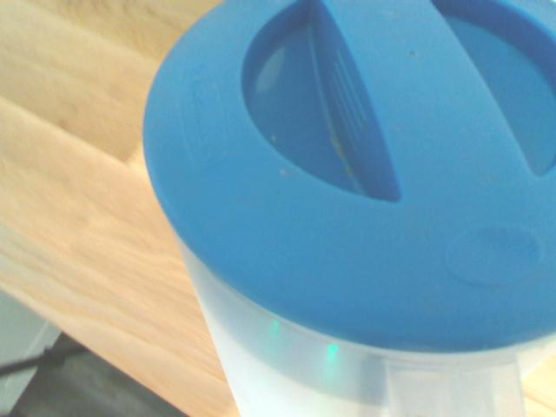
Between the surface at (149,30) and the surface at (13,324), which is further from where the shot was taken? The surface at (13,324)
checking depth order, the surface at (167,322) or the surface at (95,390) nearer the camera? The surface at (167,322)
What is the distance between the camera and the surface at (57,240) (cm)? 44.4 centimetres
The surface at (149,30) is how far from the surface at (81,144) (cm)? 12.3 centimetres
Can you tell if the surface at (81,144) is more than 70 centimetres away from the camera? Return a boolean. False
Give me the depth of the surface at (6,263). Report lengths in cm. 44.9 centimetres
